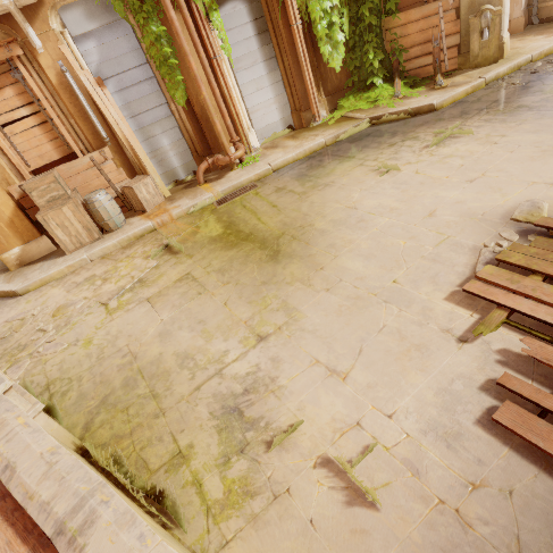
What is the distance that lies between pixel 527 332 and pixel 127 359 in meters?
4.63

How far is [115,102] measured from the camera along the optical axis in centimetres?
861

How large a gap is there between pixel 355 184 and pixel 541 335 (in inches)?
175

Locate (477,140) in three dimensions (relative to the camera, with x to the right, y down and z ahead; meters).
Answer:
(3.69, -2.47, 6.64)

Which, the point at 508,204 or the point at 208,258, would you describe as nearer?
the point at 508,204

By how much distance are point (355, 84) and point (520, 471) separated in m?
10.5

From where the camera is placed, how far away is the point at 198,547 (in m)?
2.68

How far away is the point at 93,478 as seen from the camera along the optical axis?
6.96 feet

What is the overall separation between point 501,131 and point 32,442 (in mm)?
8028

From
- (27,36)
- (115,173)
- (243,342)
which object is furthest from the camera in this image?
(115,173)

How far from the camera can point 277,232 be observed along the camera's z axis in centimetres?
634

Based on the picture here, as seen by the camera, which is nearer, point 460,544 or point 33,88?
point 460,544

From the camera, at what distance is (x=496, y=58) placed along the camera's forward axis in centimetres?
925

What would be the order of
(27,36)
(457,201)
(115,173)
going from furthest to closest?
(115,173) → (27,36) → (457,201)

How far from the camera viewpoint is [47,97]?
26.7 ft

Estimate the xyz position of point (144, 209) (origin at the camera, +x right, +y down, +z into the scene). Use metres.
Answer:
(-3.07, -1.54, 8.87)

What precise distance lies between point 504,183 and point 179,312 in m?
5.10

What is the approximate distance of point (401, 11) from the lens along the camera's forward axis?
31.9 feet

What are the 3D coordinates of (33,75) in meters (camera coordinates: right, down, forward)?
(-4.85, -3.99, 7.90)

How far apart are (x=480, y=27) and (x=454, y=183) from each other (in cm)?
593

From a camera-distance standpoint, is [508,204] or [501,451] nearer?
[501,451]

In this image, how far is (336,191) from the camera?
22.5 ft

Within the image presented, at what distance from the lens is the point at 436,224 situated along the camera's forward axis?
16.4 ft
